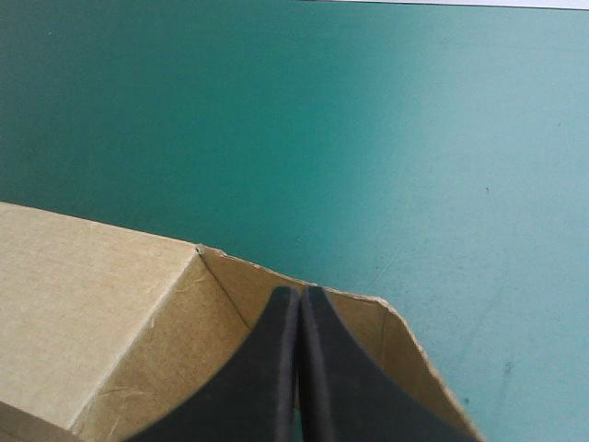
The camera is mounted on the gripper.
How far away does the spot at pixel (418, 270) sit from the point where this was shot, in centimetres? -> Approximately 38.0 centimetres
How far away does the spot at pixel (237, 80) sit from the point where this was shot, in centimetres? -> Approximately 53.9 centimetres
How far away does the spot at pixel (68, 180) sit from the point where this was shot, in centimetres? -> Approximately 54.1 centimetres
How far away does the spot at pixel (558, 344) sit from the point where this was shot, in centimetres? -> Approximately 32.9 centimetres
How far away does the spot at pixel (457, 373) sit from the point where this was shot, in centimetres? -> Approximately 33.8 centimetres
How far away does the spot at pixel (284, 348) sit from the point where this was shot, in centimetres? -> Approximately 8.8 centimetres
